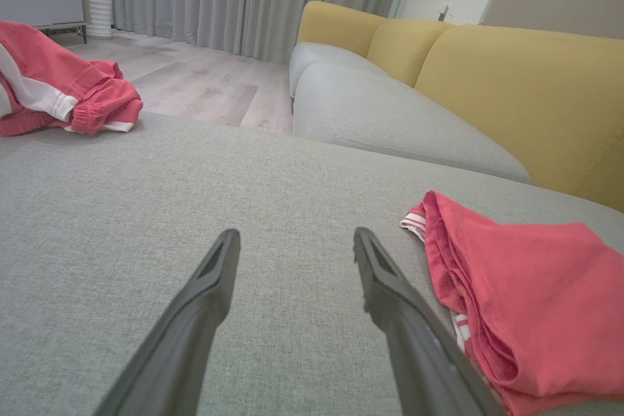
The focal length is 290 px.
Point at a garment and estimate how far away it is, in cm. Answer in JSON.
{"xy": [45, 88], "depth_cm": 29.8}
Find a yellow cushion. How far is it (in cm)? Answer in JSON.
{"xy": [405, 37], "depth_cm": 178.0}
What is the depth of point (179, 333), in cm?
6.5
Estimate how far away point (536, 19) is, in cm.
122.1
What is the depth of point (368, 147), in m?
0.64
